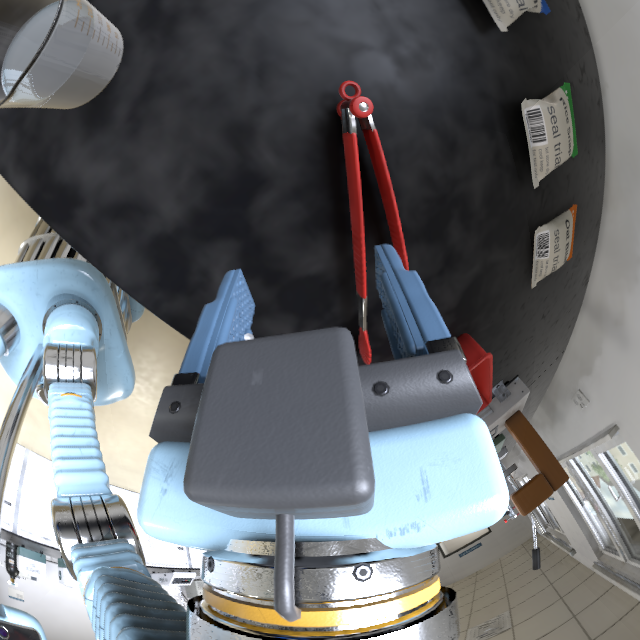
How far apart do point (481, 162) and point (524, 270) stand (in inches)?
9.01

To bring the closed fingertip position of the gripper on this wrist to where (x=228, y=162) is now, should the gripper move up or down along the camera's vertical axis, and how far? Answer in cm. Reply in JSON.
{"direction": "up", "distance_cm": 8.6}

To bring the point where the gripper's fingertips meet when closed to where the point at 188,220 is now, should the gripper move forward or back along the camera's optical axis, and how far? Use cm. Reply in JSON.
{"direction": "forward", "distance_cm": 2.3}

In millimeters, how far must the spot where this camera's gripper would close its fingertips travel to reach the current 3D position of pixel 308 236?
78

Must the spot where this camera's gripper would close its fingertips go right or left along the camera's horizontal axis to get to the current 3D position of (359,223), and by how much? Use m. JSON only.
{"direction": "right", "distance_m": 0.036}

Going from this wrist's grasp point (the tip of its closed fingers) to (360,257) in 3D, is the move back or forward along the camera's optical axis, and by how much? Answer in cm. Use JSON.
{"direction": "forward", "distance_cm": 6.7}

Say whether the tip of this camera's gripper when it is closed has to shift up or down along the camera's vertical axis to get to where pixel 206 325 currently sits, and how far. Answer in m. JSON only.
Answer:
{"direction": "down", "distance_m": 0.027}

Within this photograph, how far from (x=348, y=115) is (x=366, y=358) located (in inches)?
9.40

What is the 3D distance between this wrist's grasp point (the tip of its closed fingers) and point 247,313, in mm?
42

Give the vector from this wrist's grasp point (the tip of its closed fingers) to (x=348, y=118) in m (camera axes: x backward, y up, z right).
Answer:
(0.006, 0.111, 0.025)

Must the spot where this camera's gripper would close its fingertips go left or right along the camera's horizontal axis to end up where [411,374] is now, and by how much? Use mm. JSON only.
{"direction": "right", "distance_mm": 30}

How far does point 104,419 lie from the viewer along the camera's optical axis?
1348 millimetres

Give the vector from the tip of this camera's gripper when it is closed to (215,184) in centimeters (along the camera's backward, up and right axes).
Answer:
(-1.4, 7.2, -6.9)

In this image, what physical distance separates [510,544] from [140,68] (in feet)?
25.481

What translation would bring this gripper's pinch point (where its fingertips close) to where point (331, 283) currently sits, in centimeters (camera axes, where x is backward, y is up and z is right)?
(-10.1, 0.9, 1.6)

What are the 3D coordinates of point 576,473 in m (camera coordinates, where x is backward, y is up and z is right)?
(-1.199, -1.171, 1.957)

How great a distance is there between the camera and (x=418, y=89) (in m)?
0.161

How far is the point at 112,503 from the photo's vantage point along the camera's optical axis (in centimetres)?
18.3

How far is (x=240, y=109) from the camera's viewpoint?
14.3 cm

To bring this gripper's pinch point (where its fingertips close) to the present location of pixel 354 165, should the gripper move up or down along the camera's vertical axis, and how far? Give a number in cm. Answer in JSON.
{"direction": "up", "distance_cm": 8.4}
